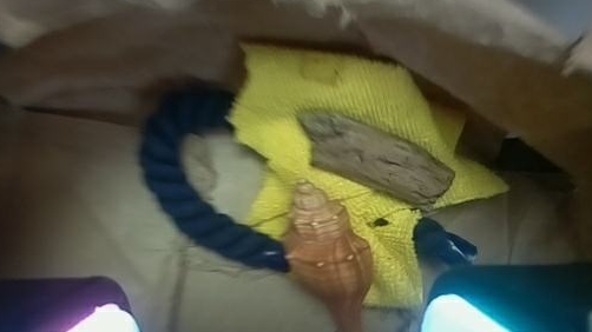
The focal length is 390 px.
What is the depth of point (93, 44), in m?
0.143
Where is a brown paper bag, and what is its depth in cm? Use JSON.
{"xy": [86, 10], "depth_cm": 9.2}
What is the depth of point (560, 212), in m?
0.163
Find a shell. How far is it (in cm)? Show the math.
Location: (329, 253)
Edge pixels: (301, 285), (367, 242)
Size in the image = √((367 − 301)² + (285 − 242)²) = 79 px
Physical size ≈ 3.1 cm
Distance = focal length × physical size ÷ size in the image = 390 × 3.1 ÷ 79 = 15.3 cm
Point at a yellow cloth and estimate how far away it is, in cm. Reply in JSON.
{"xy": [350, 108], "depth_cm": 15.4}
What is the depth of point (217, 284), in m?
0.173
